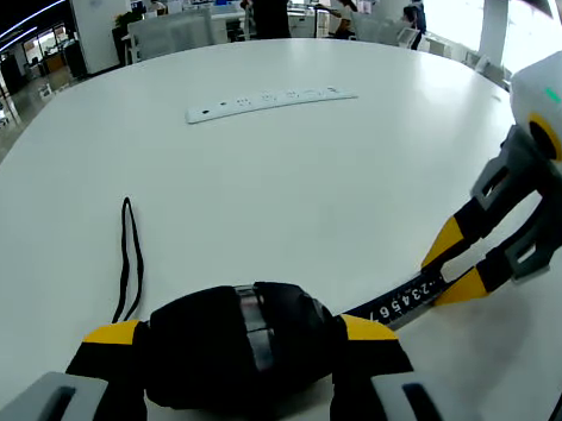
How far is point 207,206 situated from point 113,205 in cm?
10.2

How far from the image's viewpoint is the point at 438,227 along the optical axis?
211 mm

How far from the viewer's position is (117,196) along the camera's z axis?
0.718 ft

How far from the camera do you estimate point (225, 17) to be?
7.594 feet

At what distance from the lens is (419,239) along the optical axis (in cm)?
20.1

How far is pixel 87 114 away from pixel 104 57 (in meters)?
5.014

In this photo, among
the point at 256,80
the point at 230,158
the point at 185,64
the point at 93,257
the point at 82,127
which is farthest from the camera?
the point at 185,64

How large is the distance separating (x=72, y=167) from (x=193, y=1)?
6001 millimetres

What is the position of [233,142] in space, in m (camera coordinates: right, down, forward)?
(-0.055, -0.081, 0.287)

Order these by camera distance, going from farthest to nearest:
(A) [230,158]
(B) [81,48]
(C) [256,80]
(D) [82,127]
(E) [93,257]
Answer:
1. (B) [81,48]
2. (C) [256,80]
3. (D) [82,127]
4. (A) [230,158]
5. (E) [93,257]

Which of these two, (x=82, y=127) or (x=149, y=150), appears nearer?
(x=149, y=150)

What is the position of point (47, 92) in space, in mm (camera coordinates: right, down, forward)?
(-4372, -2311, 2807)

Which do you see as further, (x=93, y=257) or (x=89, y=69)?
(x=89, y=69)

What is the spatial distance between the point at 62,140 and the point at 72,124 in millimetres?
73

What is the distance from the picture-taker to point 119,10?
2880 mm

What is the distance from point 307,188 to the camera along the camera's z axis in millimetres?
237

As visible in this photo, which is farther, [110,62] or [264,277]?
[110,62]

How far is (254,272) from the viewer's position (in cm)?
17.6

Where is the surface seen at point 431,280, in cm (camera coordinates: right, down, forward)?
(11.7, 5.3, 16.3)

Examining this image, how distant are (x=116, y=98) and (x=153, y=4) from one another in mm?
5907

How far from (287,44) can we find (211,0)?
5310 mm

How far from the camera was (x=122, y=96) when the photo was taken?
1.369ft

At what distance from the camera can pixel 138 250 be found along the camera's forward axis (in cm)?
17.5
